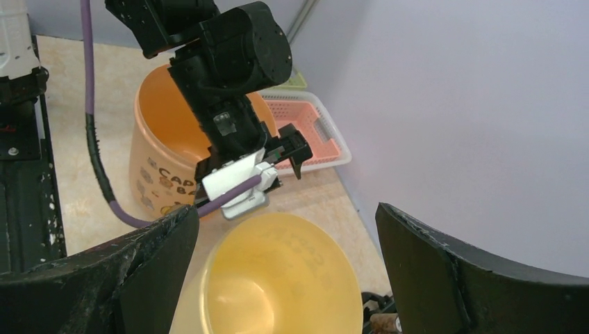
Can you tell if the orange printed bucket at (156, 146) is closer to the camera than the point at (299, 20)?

yes

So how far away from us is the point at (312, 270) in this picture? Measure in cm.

54.0

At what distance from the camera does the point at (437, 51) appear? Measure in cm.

71.4

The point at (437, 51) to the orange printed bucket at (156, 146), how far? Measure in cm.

66.1

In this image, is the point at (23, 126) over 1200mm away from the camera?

no

